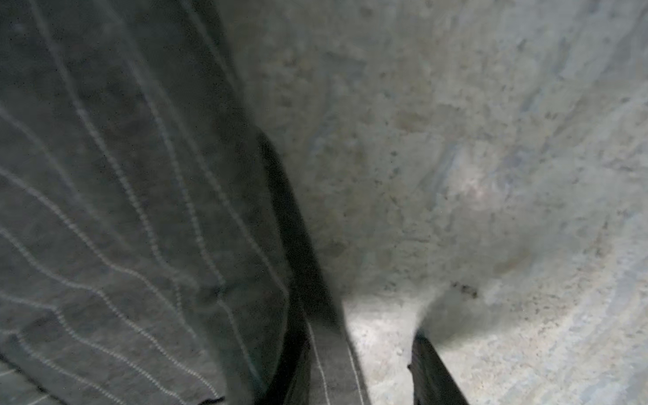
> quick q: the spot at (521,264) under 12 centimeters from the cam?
yes
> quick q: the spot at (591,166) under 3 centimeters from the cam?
no
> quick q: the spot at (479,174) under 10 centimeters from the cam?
yes
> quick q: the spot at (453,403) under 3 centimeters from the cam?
no
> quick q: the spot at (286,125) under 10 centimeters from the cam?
yes
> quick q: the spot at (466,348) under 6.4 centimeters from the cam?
no
